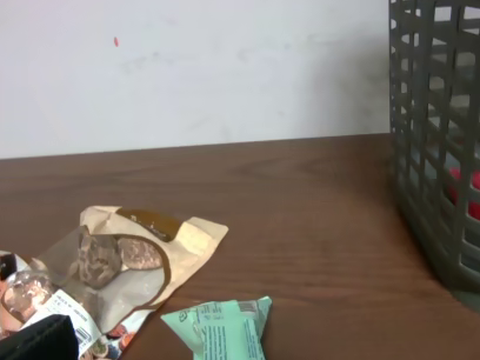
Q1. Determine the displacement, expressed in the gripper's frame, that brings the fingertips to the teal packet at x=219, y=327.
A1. Left: 2.4 centimetres, down: 11.1 centimetres, forward: 11.8 centimetres.

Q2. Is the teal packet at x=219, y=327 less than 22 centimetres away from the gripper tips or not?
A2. Yes.

